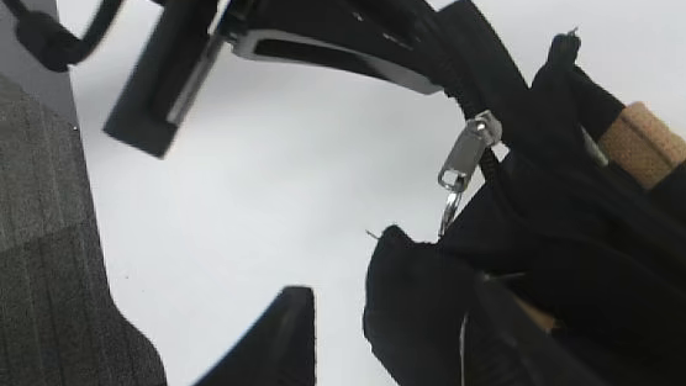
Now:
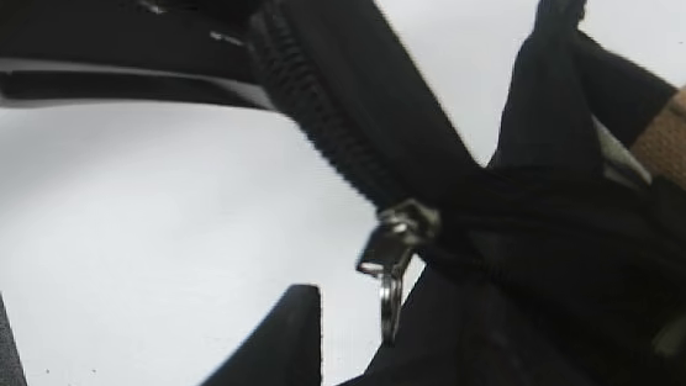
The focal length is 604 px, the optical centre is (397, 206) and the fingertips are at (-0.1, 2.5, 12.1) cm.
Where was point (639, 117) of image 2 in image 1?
[604, 124]
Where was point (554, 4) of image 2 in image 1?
[559, 48]
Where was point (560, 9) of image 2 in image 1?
[563, 52]
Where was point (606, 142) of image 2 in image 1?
[585, 139]
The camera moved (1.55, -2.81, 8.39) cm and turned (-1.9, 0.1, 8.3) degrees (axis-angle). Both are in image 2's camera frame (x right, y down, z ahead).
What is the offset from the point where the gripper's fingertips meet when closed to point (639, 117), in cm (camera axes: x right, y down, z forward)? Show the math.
In image 1: (604, 124)
Lens distortion: small
With the camera's turn undone = (604, 124) rotated by (1.9, -0.1, -8.3) degrees = (589, 74)
Disparity in x = 589 - 639 = -50 px
Pixels from centre = 589 - 397 = 192 px
Depth = (focal length * move right - pixels from centre * move ahead) / disparity = (604 * 1.55 - 192 * 8.39) / (-50) = (936.2 - 1610.88) / (-50) = -674.68 / (-50) = 13.5 cm
Right of the camera = (x - centre x) * depth / focal length = (639 - 397) * 13.5 / 604 = 5.4 cm
Down from the camera = (y - centre y) * depth / focal length = (117 - 206) * 13.5 / 604 = -2.0 cm
From the fingertips = (right, down, depth) - fingertips = (5.4, -2.0, 13.5) - (-0.1, 2.5, 12.1) = (5.5, -4.5, 1.4) cm
If I closed now, would that point be between the fingertips? no
